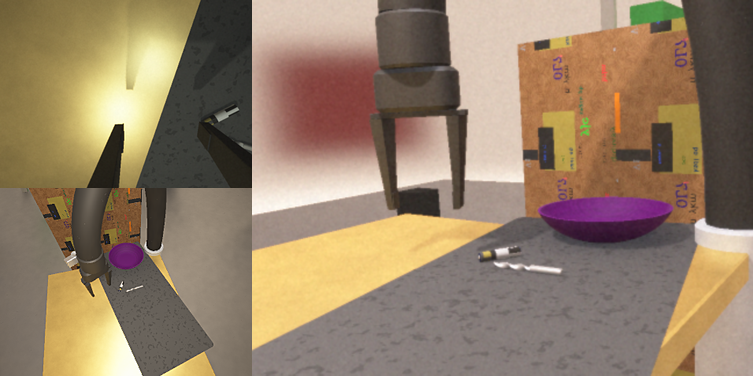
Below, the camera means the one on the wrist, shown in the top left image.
**Question:** Distance, the battery at x=221, y=114 to point x=50, y=175, in centimetres?
**Answer:** 24.4 cm

**Question:** Point x=108, y=73 to point x=226, y=68, how far, in centimetres?
**Answer:** 13.6 cm

**Question:** Need depth of the battery at x=221, y=114 from the camera. Give it in centimetres.
**Answer:** 16.7 cm

**Question:** Estimate depth: point x=226, y=68. Give it in centimetres.
**Answer:** 15.8 cm

**Question:** What depth would a depth sensor at the camera report for point x=108, y=73, in centimetres?
**Answer:** 16.8 cm

